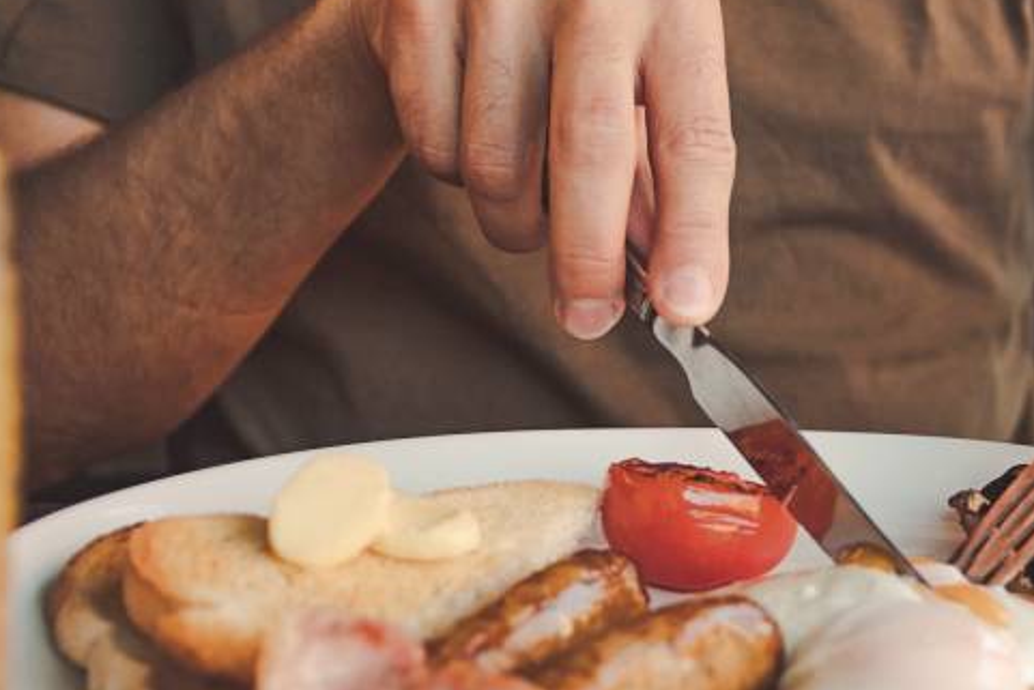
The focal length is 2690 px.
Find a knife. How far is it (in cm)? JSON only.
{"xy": [764, 435], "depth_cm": 57.2}
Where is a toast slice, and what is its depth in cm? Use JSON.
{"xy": [252, 585], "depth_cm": 50.2}
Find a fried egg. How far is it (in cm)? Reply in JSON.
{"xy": [918, 667], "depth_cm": 47.1}
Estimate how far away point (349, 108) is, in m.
0.695
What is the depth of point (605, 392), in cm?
78.0
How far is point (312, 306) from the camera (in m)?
0.780
